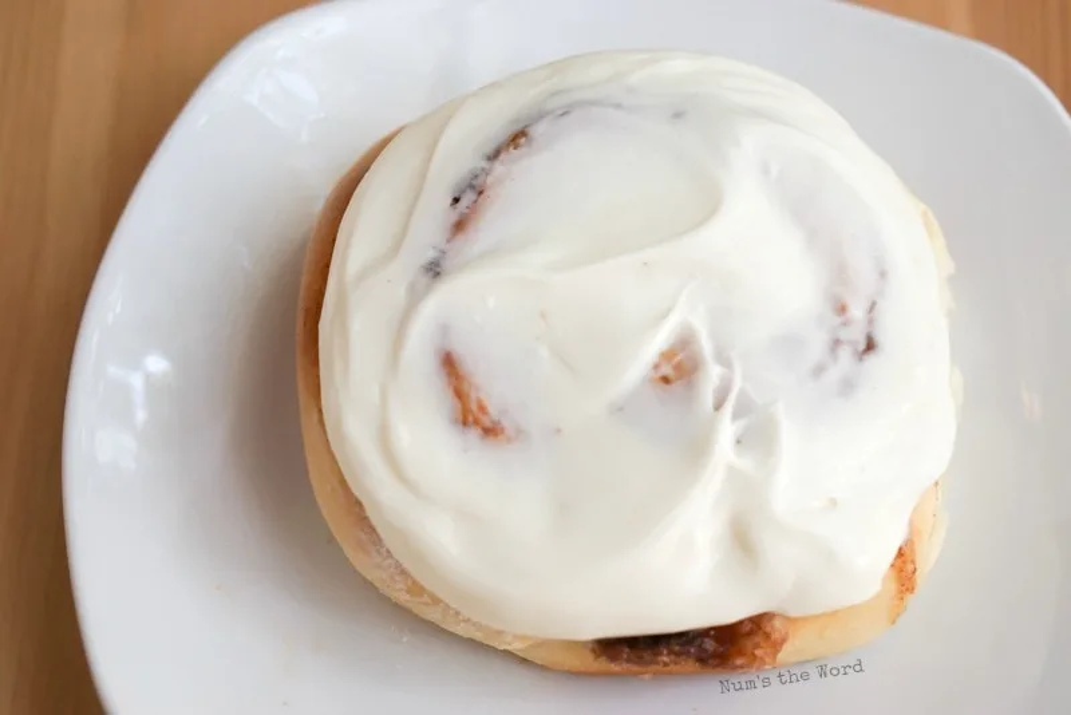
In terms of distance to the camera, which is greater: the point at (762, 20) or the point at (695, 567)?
the point at (762, 20)
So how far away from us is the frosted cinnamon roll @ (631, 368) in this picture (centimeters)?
24.4 cm
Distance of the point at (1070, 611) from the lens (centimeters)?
27.6 cm
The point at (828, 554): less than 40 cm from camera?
yes
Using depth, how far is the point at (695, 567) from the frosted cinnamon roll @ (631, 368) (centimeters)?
3.1 cm
